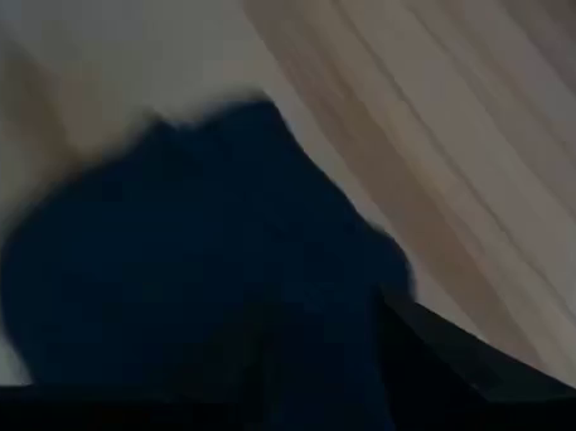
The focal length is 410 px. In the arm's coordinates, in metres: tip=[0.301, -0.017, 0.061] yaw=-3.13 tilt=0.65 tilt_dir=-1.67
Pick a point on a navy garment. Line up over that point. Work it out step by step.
Navy garment: pixel (198, 265)
Where the gripper would land: (298, 317)
Error right in the image ~ -0.043 m
Error up in the image ~ 0.020 m
Image right, in the arm's axes = (cos(yaw), sin(yaw)) = (cos(-3.13), sin(-3.13)) = (-1.000, -0.012)
Image up, in the arm's axes = (-sin(yaw), cos(yaw)) = (0.012, -1.000)
Move = error right * image right + error up * image up = -0.043 * (-1.000, -0.012) + 0.020 * (0.012, -1.000) = (0.043, -0.019) m
Goal = tip + move = (0.301, -0.017) + (0.043, -0.019) = (0.344, -0.036) m
Distance to move = sqrt(0.043**2 + (-0.019)**2) = 0.047 m
Lined up to begin with (within 0.02 m)? 0.047 >= 0.02, so no
